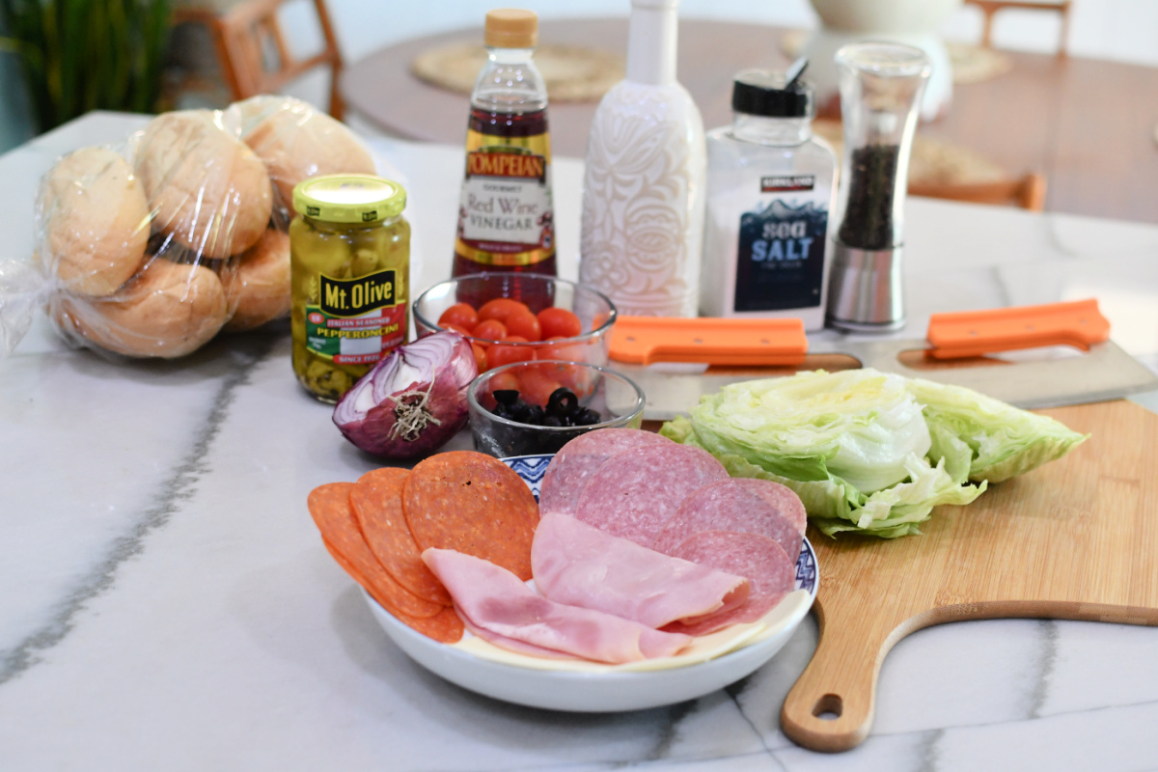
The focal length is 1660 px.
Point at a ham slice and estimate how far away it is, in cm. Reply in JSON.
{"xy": [540, 615], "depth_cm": 83.8}
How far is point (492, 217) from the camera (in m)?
1.148
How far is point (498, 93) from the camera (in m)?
1.140
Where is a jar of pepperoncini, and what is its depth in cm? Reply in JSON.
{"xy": [347, 279], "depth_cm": 103.9}
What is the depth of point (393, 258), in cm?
105.4
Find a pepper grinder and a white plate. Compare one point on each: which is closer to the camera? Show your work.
Pepper grinder: pixel (873, 181), depth ≈ 122.7 cm
White plate: pixel (609, 678), depth ≈ 80.7 cm
Compare the depths: 80.7 < 122.7
Closer to the camera: white plate
